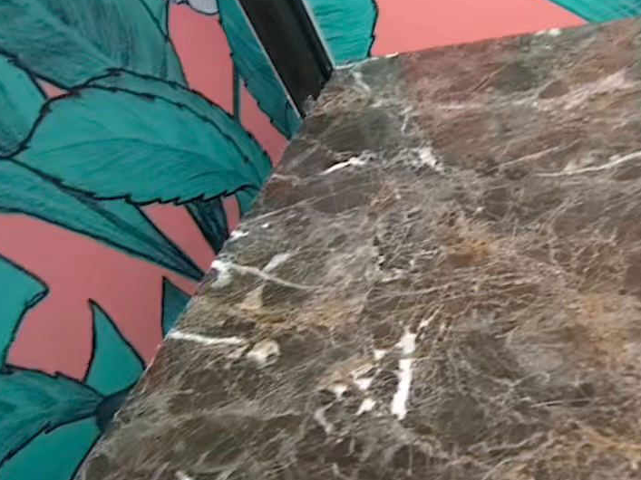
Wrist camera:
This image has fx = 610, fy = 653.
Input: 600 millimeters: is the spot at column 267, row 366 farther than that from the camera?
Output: No.
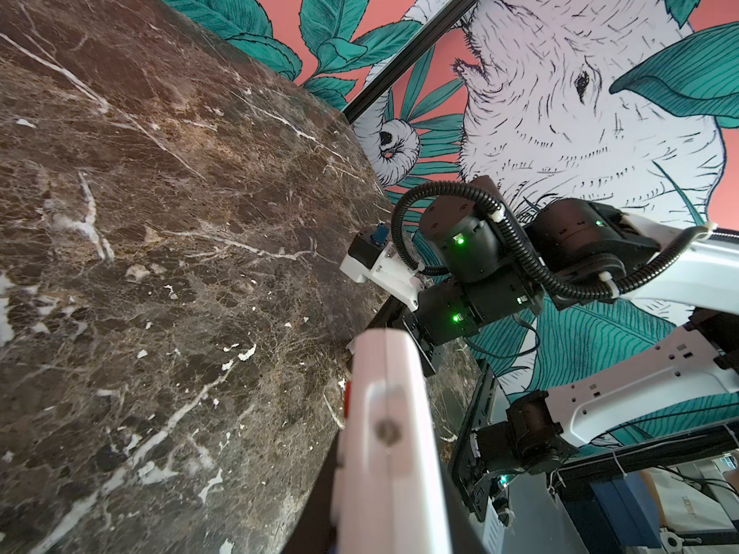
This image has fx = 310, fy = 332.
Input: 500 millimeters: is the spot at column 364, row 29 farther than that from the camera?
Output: Yes.
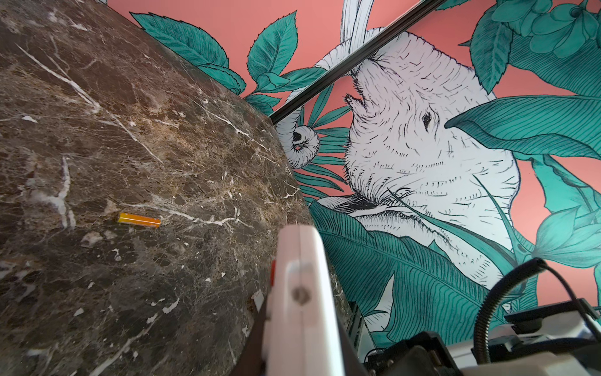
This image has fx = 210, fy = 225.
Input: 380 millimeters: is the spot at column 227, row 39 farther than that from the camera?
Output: Yes.
